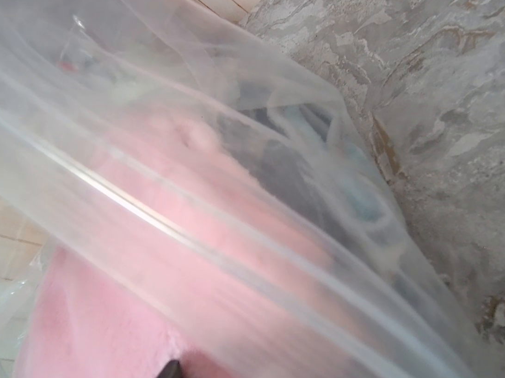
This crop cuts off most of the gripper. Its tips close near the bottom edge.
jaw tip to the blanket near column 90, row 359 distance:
7.4 cm.
